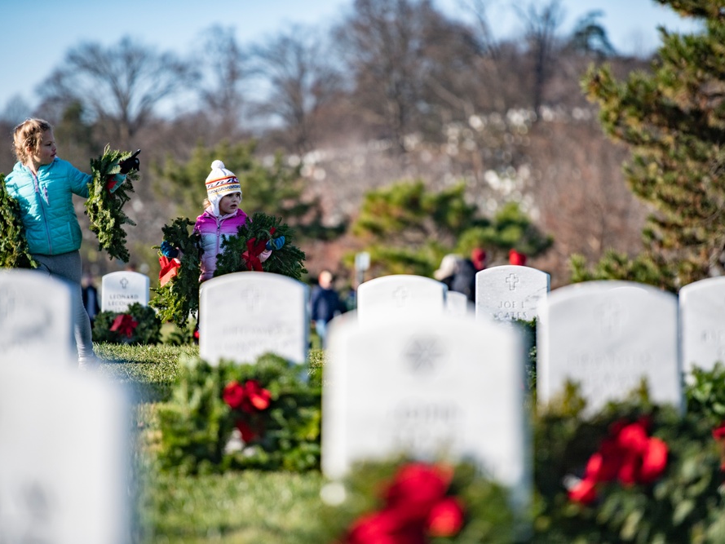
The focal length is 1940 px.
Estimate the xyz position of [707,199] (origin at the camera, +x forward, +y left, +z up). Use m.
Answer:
(30.39, -5.39, 1.13)

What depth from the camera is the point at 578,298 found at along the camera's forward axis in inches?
373

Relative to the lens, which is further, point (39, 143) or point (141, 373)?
point (141, 373)

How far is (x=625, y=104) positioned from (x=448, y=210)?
80.2 feet

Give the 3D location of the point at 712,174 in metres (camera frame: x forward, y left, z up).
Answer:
(29.70, -5.34, 1.49)

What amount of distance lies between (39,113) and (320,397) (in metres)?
66.7

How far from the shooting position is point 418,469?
7337 millimetres

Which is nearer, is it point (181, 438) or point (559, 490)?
point (559, 490)

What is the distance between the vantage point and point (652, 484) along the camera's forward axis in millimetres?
9046

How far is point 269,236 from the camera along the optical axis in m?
16.7

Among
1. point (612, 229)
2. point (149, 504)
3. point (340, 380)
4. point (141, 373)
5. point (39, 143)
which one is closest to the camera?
point (340, 380)

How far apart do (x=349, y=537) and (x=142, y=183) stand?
223 feet

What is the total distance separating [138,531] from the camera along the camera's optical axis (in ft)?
28.3

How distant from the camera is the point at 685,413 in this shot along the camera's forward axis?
33.5 feet

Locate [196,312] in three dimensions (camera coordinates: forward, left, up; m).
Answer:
(16.85, 1.44, -0.35)

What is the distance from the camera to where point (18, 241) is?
574 inches

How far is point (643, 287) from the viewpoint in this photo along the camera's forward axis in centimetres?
980

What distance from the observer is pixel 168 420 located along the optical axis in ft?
36.0

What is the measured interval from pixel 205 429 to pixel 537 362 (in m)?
5.45

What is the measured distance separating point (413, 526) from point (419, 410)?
31.9 inches

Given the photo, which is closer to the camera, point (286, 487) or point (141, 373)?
point (286, 487)

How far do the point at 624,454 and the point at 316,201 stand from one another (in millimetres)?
47709

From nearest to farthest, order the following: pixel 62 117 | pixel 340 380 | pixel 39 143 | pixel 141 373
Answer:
pixel 340 380 < pixel 39 143 < pixel 141 373 < pixel 62 117
